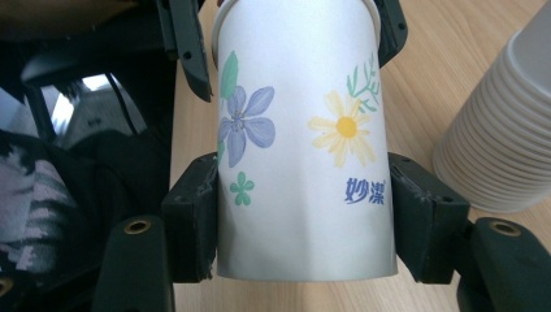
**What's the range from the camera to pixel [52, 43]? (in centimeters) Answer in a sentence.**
In camera coordinates, pixel [52, 43] has a depth of 40.8 cm.

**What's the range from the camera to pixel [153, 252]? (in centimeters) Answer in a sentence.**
In camera coordinates, pixel [153, 252] has a depth of 5.7 cm.

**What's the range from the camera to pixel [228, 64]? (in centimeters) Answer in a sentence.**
In camera coordinates, pixel [228, 64] has a depth of 8.5 cm.

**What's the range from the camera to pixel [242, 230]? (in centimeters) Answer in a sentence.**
In camera coordinates, pixel [242, 230] has a depth of 7.3 cm.

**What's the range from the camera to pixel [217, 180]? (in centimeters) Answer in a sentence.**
In camera coordinates, pixel [217, 180] has a depth of 8.3 cm.

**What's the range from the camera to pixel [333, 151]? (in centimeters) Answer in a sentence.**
In camera coordinates, pixel [333, 151] has a depth of 7.2 cm.

